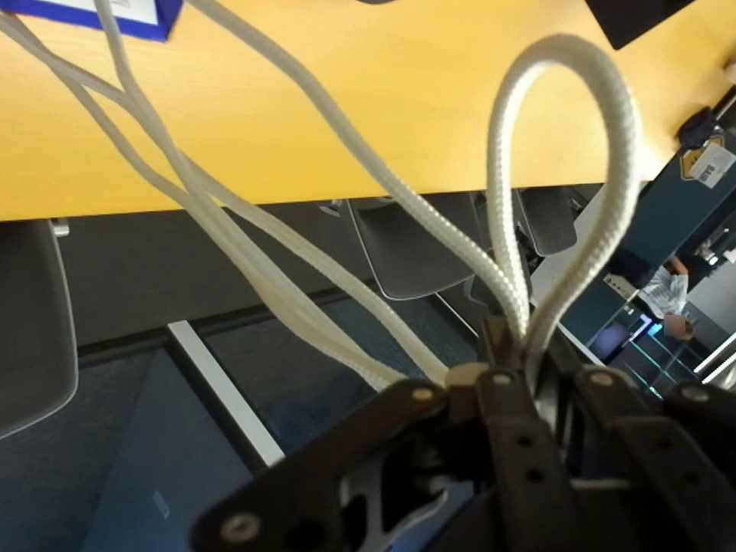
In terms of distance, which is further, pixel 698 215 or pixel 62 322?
pixel 698 215

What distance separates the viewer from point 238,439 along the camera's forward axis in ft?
7.902

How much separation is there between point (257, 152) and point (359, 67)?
210 millimetres

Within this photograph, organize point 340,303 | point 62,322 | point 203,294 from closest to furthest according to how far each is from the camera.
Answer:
point 62,322
point 203,294
point 340,303

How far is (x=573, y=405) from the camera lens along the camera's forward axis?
0.124 meters

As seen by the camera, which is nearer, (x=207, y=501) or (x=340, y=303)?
(x=207, y=501)

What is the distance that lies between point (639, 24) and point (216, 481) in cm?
238.5

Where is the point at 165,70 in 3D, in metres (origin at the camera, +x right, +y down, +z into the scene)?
(-0.238, -0.244, 0.694)

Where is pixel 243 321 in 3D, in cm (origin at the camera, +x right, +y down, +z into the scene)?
(-60.0, 22.2, 280.4)

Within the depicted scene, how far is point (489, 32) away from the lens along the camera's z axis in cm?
104.6

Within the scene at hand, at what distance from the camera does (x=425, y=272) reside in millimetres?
1328

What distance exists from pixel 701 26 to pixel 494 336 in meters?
2.105

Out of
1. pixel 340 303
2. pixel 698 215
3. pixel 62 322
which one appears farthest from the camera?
pixel 698 215

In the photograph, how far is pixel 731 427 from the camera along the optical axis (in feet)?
0.340

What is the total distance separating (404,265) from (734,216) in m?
5.650

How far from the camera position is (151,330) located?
254.3 centimetres

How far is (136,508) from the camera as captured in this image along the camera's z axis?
2.955 metres

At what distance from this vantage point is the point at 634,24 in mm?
989

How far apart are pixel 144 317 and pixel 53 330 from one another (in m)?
1.834

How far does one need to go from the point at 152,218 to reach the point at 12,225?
4.601 ft

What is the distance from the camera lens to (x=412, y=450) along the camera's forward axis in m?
0.114

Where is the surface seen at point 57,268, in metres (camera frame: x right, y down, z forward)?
(-0.377, -0.009, 0.728)
